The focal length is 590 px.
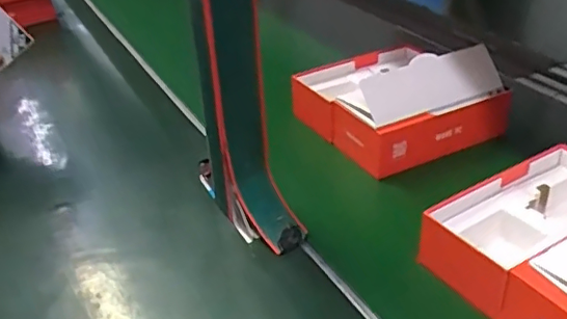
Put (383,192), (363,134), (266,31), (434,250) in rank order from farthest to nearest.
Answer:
1. (266,31)
2. (383,192)
3. (363,134)
4. (434,250)

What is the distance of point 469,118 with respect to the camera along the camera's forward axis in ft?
2.13

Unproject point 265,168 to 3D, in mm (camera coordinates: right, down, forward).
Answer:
(-16, 8, 515)

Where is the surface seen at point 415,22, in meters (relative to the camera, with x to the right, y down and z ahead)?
(0.324, -0.336, 1.441)

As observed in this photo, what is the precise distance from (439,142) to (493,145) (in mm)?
174

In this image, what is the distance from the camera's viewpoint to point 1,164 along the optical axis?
30.17 inches

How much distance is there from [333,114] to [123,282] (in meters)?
0.30

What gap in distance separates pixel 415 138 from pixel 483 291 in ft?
0.69

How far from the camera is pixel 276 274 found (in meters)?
0.50

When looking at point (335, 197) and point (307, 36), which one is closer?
point (335, 197)

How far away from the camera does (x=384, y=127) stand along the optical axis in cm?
60.0

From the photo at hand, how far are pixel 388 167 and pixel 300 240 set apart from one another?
14.7cm

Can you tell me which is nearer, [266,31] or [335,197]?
[335,197]

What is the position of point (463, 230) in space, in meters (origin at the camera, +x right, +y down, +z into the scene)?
(0.152, 0.060, 0.494)

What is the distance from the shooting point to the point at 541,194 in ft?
1.75

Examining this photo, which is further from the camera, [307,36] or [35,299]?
[307,36]

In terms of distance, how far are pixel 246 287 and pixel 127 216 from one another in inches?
6.73

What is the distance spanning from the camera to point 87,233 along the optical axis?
571 mm

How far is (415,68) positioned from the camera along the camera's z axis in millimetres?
618

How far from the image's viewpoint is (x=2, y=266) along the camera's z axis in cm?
54.4

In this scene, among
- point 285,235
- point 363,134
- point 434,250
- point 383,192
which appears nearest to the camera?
point 434,250

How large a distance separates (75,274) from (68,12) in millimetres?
745

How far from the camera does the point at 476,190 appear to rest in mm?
510
